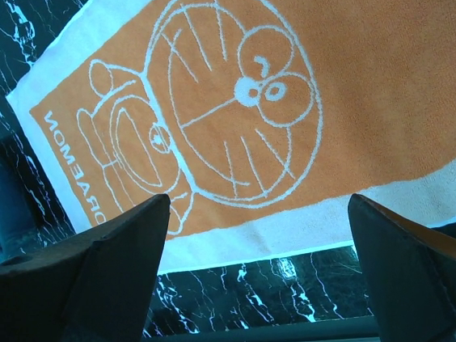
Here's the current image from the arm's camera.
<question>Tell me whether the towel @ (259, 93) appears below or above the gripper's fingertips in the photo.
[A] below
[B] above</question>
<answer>B</answer>
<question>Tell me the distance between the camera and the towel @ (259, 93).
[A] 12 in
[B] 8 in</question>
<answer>A</answer>
